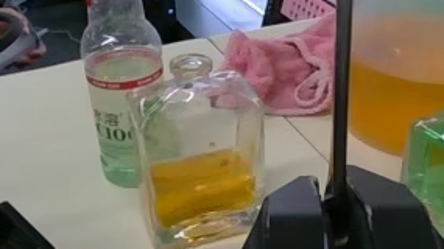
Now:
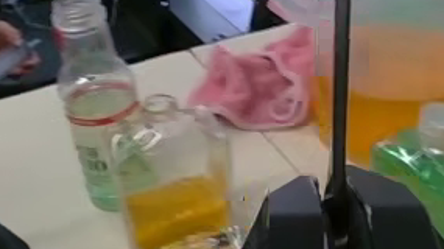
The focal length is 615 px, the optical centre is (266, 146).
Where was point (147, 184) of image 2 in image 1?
[170, 155]
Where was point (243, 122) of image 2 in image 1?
[266, 106]
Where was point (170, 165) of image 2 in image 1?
[197, 135]
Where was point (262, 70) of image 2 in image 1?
[286, 56]
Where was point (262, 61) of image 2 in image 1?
[286, 47]
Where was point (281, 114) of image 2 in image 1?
[305, 99]
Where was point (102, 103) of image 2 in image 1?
[126, 68]
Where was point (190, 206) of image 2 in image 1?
[216, 177]
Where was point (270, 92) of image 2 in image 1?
[293, 78]
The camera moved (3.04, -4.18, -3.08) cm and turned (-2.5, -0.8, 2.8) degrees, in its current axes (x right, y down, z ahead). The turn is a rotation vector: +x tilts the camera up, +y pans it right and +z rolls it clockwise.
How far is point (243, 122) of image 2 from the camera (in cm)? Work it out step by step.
In image 1: (266, 106)
Lens distortion: small
Without the rotation = (266, 106) rotated by (2.5, 0.8, -2.8) degrees = (272, 79)
Parallax in y = 79 − 122 = -43 px
Pixels from centre = 79 − 146 = -67 px
Depth = (focal length × move down − pixels from centre × move ahead) ÷ parallax = (615 × (-4.18) − (-67) × (-3.08)) ÷ (-43) = (-2570.7 − 206.36) ÷ (-43) = -2777.06 ÷ (-43) = 64.6 cm
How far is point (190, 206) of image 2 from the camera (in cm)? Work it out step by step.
In image 1: (216, 177)
Lens distortion: small
Without the rotation = (216, 177) rotated by (2.5, 0.8, -2.8) degrees = (226, 152)
Parallax in y = 152 − 206 = -54 px
Pixels from centre = 152 − 146 = 6 px
Depth = (focal length × move down − pixels from centre × move ahead) ÷ parallax = (615 × (-4.18) − 6 × (-3.08)) ÷ (-54) = (-2570.7 − (-18.48)) ÷ (-54) = -2552.22 ÷ (-54) = 47.3 cm
